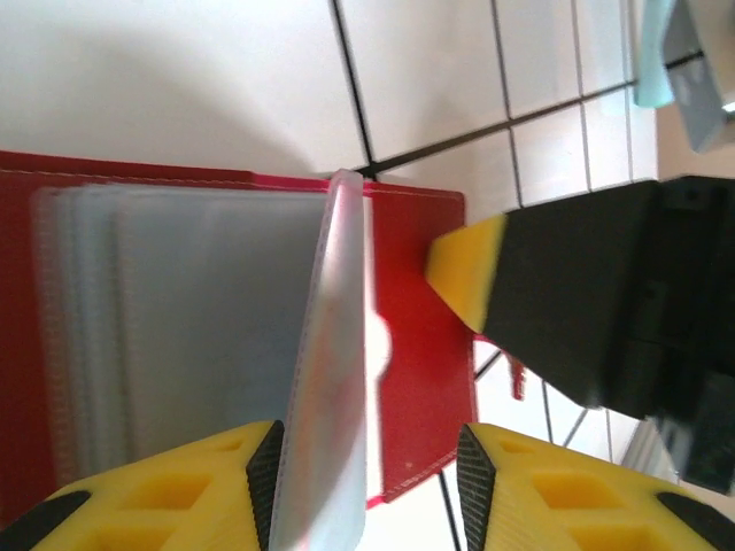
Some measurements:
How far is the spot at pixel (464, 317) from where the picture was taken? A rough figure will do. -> approx. 14 cm
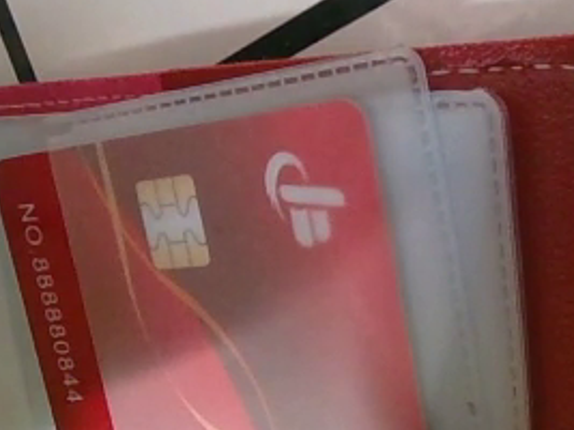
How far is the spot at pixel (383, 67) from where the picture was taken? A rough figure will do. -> approx. 9 cm
